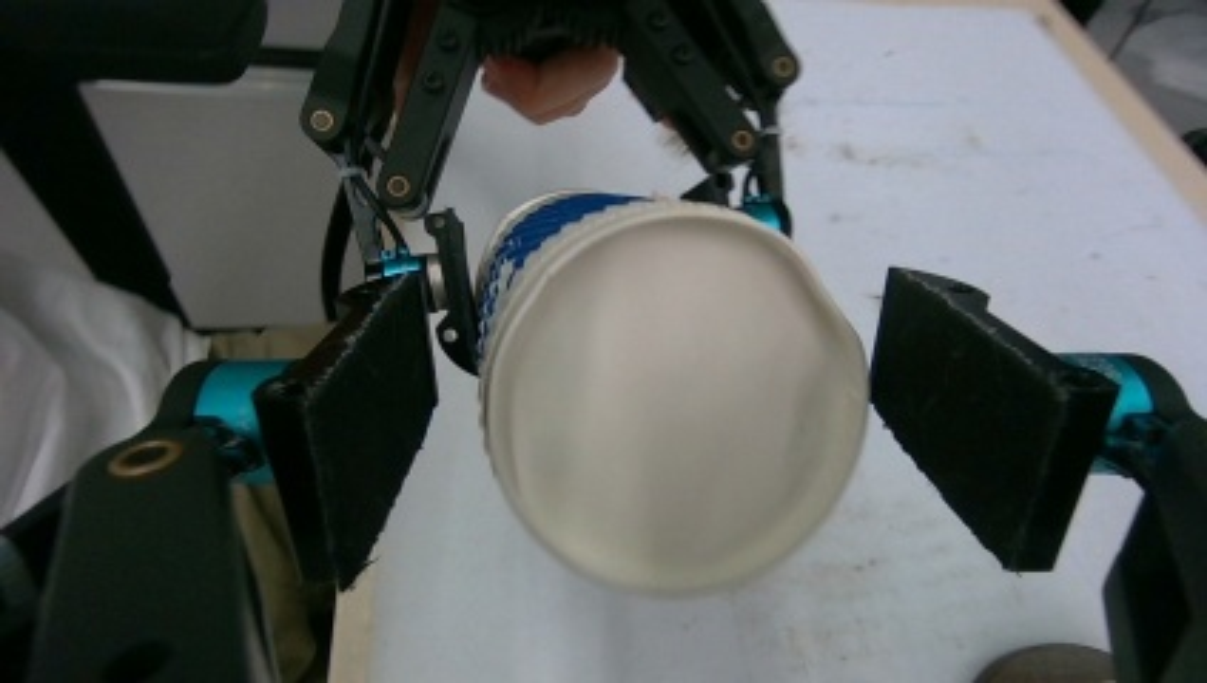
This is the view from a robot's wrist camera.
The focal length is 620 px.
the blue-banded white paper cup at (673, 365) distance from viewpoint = 9.7 centimeters
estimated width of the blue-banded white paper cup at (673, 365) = 6.2 centimeters
